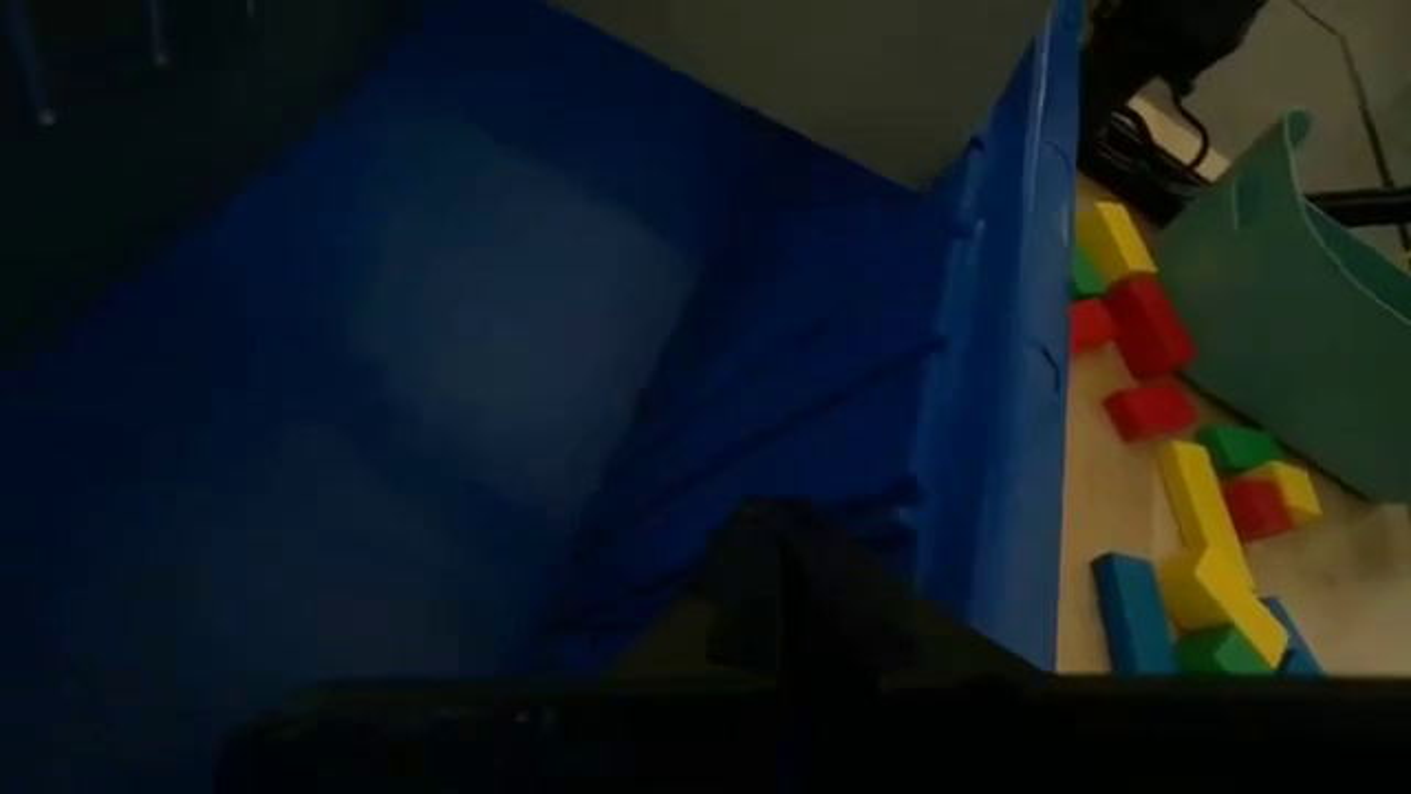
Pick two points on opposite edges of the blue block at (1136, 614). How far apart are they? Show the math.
True size ≈ 3.0 cm
Endpoints: (1102, 621), (1163, 609)
Size in the image = √((1163 − 1102)² + (621 − 609)²) = 62 px
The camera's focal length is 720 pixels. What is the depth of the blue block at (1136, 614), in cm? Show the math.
Distance from the camera = focal length × true size / size in the image = 720 × 3.0 / 62 = 34.8 cm
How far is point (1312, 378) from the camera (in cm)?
42.8
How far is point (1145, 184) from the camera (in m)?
0.505
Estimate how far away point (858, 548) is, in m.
0.085
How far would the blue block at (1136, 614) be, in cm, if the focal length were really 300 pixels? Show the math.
Distance from the camera = focal length × true size / size in the image = 300 × 3.0 / 62 = 14.5 cm
